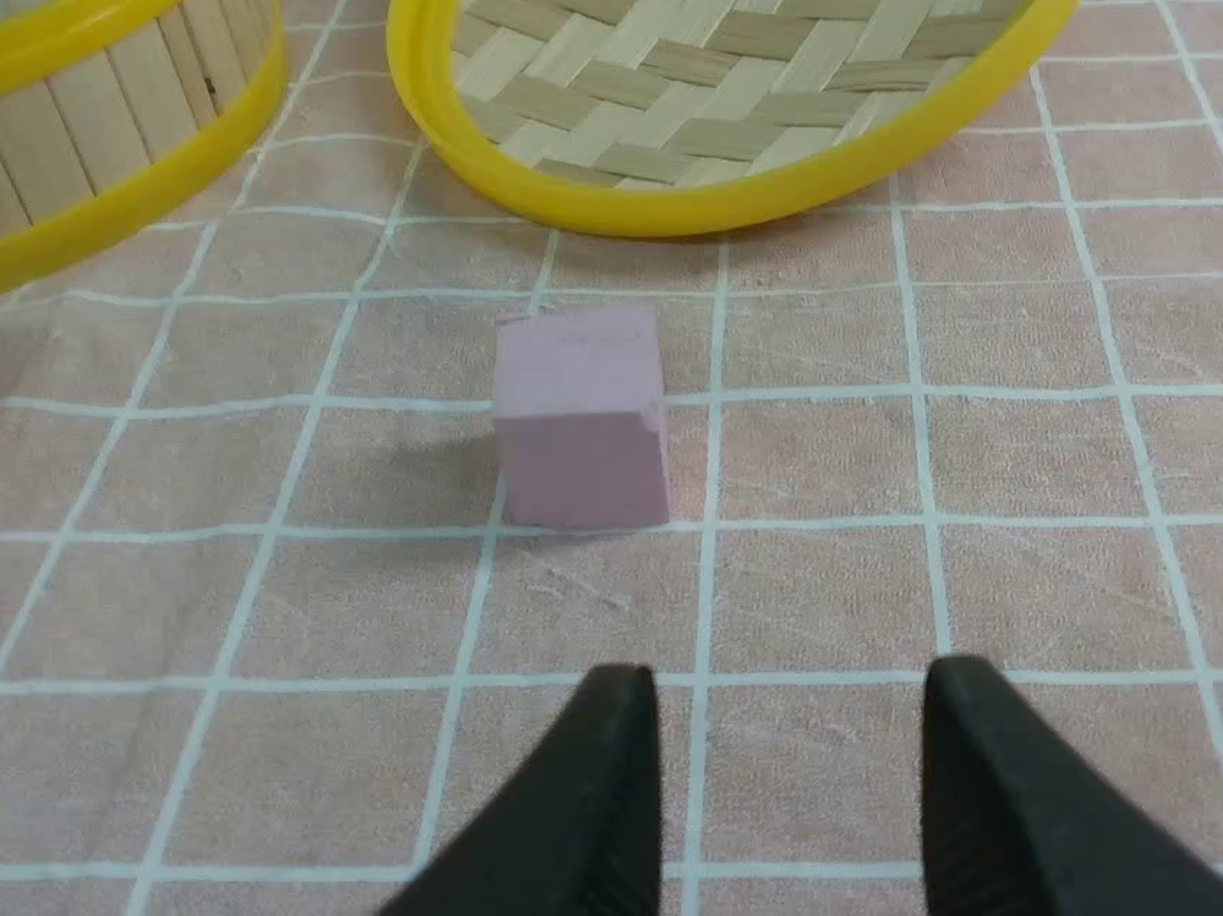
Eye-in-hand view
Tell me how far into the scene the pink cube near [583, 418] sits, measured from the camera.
~26 cm.
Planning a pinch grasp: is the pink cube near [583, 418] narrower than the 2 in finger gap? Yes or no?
Yes.
